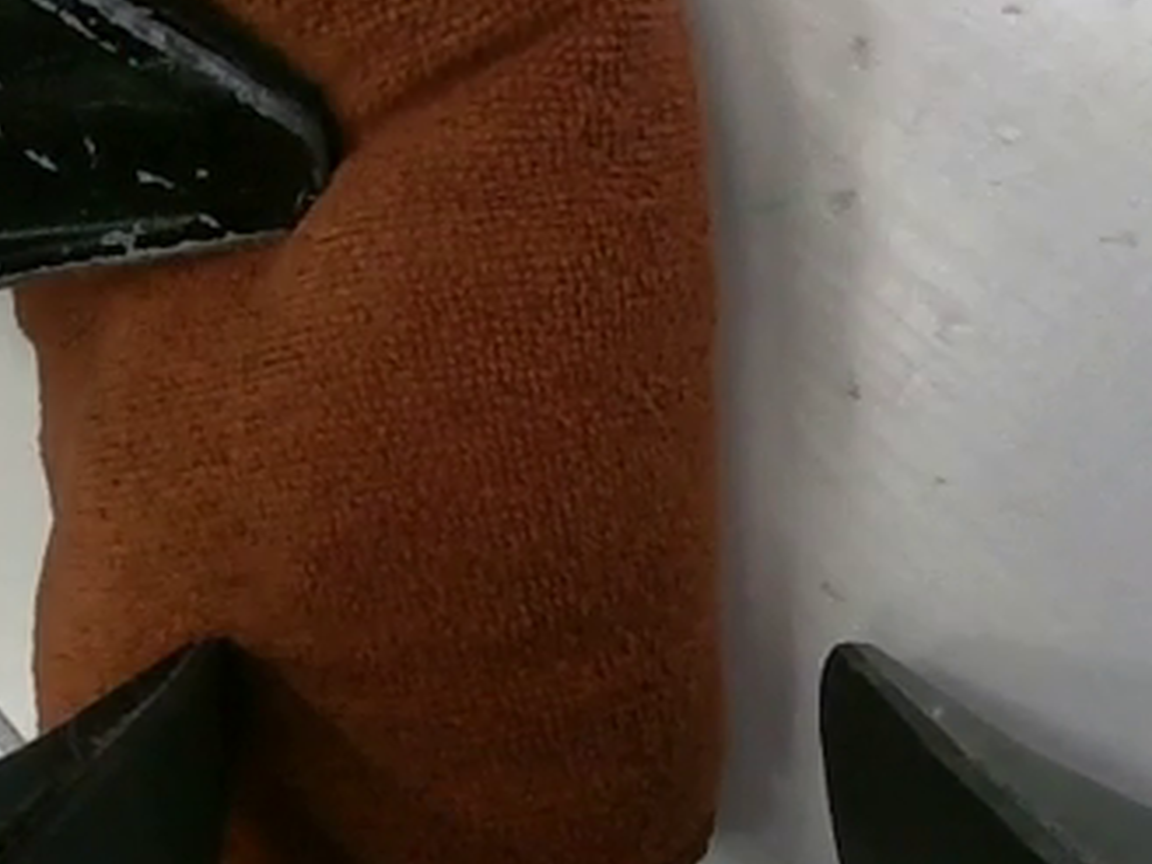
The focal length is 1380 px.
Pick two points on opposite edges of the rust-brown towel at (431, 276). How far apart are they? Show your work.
Actual size ≈ 7.4 cm
Opposite edges: (32, 340), (706, 232)
Size in the image = √((706 - 32)² + (340 - 232)²) = 683 px
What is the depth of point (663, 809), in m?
0.14
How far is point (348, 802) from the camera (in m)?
0.14
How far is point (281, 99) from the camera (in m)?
0.13
